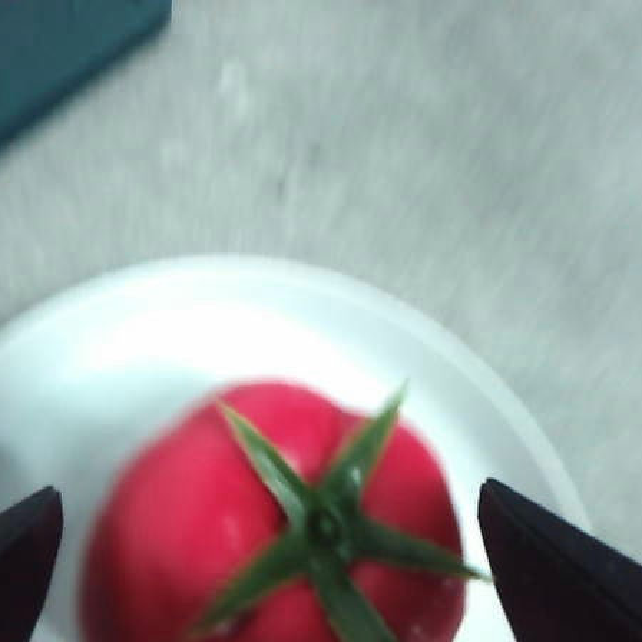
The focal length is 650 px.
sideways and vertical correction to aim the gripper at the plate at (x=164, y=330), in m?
0.034 to the left, then 0.006 up
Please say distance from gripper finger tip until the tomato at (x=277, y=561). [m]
0.014
